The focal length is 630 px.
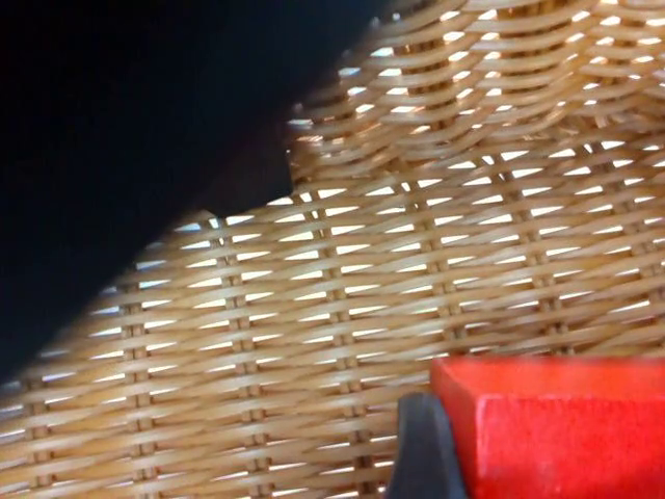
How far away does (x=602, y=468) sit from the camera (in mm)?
81

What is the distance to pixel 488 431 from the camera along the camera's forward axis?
0.271 feet

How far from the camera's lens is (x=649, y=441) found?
0.082 meters

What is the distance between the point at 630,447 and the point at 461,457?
0.070 feet

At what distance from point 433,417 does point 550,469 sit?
0.025m

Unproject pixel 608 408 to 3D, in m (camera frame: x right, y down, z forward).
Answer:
(0.036, 0.018, 0.084)

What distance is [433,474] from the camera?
8.5 centimetres

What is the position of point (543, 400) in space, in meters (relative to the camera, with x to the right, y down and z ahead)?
(0.028, 0.018, 0.084)

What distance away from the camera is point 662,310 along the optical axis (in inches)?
6.37

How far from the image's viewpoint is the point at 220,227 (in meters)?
0.170

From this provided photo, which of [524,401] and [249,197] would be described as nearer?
[524,401]

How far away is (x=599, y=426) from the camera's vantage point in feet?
0.272

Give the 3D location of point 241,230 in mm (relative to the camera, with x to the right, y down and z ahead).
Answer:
(-24, -10, 168)

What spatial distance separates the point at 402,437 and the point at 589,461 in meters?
0.027

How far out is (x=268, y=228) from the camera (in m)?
0.168

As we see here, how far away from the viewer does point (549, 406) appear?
0.084 metres
